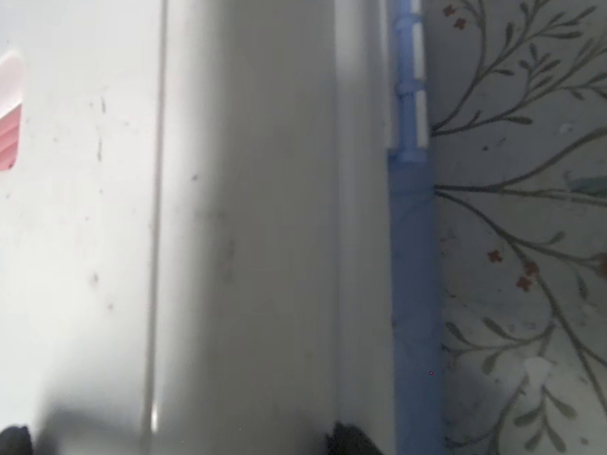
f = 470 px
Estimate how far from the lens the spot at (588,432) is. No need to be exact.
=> About 16 cm
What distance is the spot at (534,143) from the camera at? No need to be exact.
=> About 17 cm
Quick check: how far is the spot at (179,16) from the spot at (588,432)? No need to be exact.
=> About 16 cm
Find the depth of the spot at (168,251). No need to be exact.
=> About 7 cm
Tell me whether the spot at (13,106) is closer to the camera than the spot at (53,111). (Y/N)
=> N
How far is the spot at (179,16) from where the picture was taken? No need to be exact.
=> About 8 cm
